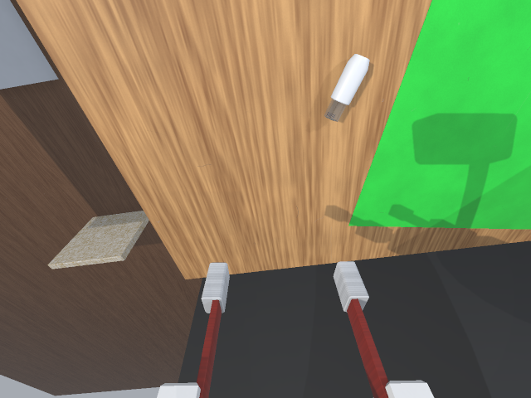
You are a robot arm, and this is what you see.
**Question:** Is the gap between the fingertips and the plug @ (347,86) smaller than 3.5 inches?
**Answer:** No.

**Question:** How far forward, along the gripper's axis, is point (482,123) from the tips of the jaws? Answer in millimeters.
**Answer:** 127 millimeters from the fingertips.

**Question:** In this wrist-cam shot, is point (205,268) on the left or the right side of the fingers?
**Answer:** Left, as far as I can tell.

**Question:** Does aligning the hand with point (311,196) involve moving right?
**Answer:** Yes.

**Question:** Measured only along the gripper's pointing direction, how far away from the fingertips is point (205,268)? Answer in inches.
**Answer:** Around 4.8 inches forward.

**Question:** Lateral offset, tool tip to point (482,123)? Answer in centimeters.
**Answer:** Approximately 19.6 centimeters right.

